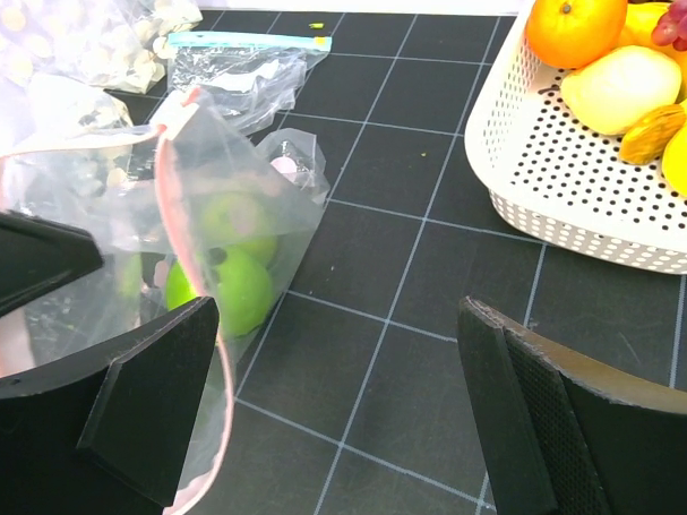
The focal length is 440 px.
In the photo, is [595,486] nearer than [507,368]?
Yes

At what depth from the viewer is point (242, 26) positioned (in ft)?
2.140

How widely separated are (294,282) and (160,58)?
41.2cm

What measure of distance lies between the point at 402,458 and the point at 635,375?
183mm

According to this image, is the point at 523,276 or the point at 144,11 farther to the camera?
the point at 144,11

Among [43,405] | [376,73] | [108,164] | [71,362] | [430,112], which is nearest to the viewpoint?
[43,405]

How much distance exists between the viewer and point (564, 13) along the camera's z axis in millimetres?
358

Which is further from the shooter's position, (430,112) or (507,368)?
(430,112)

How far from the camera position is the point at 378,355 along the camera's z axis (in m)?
0.375

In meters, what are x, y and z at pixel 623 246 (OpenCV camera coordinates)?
(0.203, -0.008, 0.319)

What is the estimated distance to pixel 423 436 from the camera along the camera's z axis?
0.337m

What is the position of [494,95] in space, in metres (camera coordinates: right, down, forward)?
(0.127, -0.136, 0.373)

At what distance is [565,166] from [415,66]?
0.221 m

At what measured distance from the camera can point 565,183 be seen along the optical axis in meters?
0.402

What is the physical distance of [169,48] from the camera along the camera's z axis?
0.601 meters

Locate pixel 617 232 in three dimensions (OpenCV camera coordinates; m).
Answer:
(0.179, -0.016, 0.288)

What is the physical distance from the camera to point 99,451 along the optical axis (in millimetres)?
80

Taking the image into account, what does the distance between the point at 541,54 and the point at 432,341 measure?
10.59 inches

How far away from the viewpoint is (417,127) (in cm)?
48.3

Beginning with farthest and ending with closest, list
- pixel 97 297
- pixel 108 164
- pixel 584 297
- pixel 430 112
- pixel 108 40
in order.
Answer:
pixel 108 40, pixel 430 112, pixel 584 297, pixel 97 297, pixel 108 164

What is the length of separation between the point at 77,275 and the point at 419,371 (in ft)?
0.875

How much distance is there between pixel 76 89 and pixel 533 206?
51.6cm

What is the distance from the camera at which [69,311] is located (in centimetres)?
18.7
